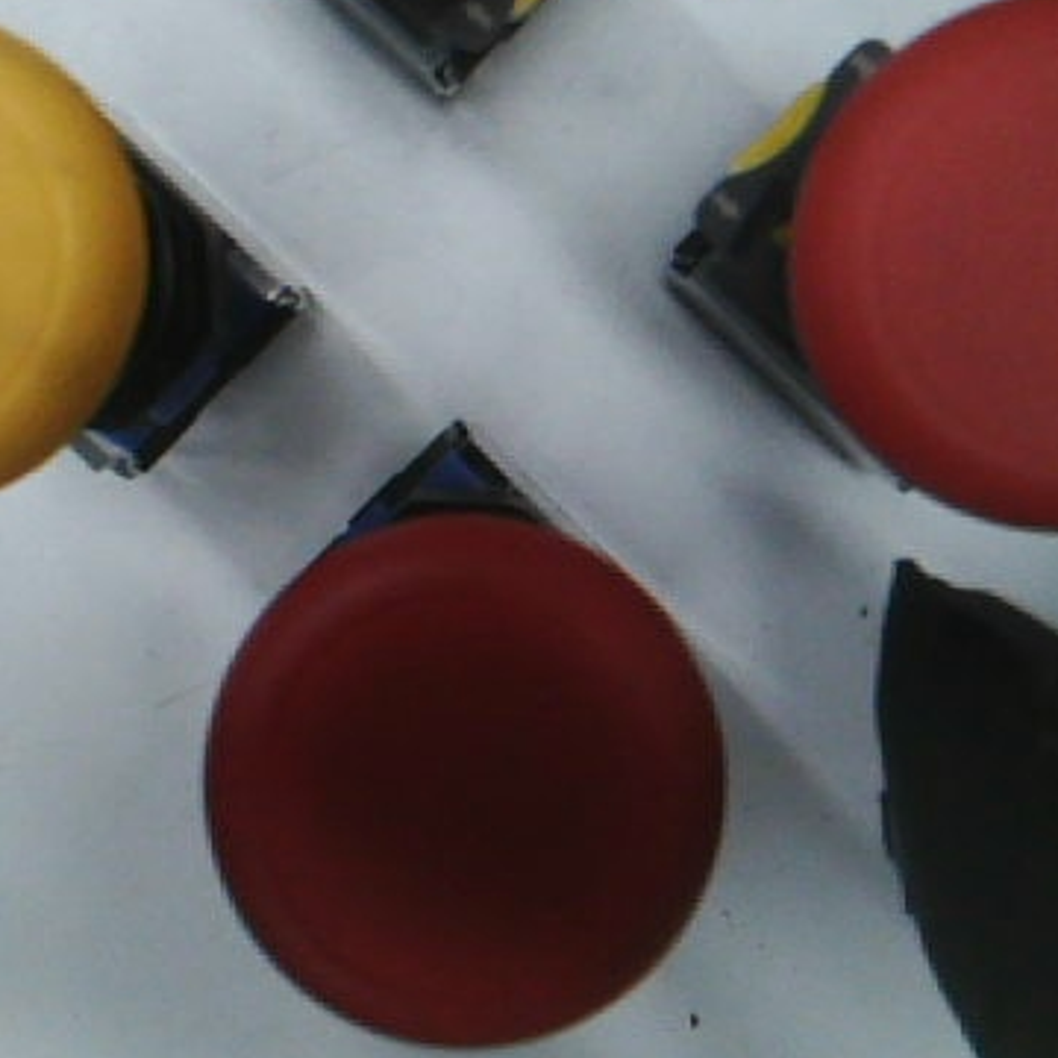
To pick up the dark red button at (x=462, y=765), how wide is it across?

Around 37 mm.

